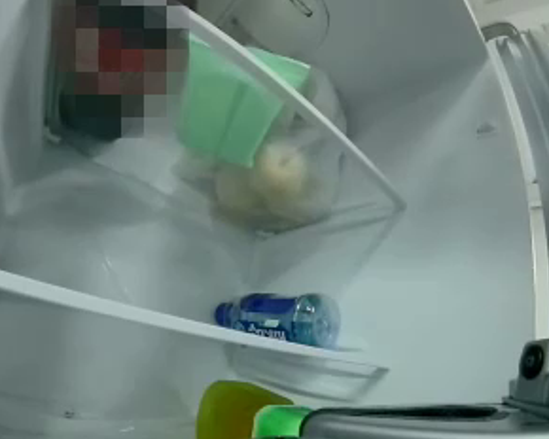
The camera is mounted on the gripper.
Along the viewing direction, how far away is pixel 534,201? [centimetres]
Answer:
23.3 centimetres.
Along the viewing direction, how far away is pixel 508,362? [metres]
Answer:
0.188 metres.
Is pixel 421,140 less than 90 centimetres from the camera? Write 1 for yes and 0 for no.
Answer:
1
